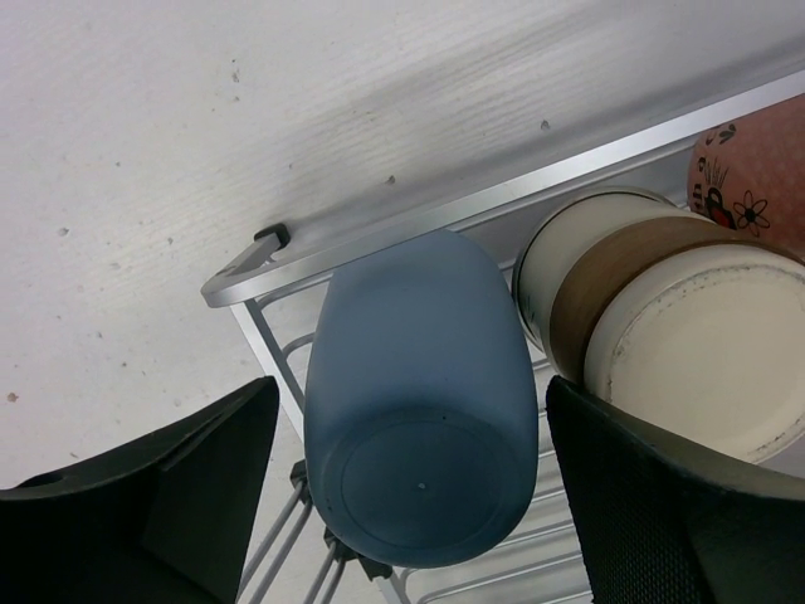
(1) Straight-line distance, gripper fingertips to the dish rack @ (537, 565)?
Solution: ~241 mm
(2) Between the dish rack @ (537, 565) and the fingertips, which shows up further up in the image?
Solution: the fingertips
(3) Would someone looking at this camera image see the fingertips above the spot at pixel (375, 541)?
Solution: yep
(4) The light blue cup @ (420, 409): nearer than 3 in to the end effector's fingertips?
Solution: yep
